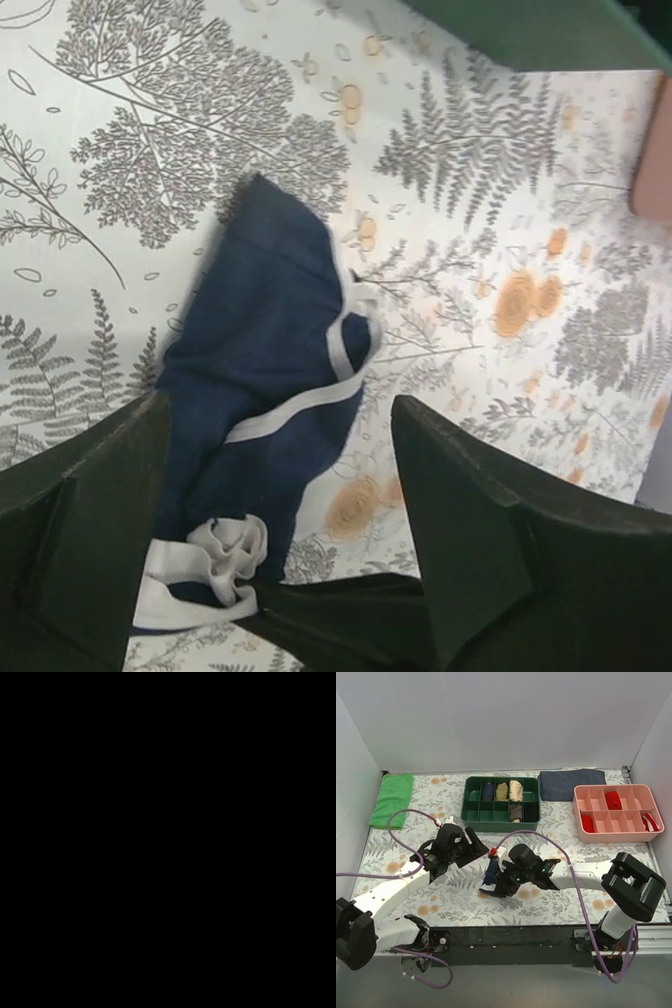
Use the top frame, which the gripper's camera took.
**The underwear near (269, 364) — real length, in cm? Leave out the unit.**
17.6

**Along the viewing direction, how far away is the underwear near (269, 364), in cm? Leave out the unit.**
23.9

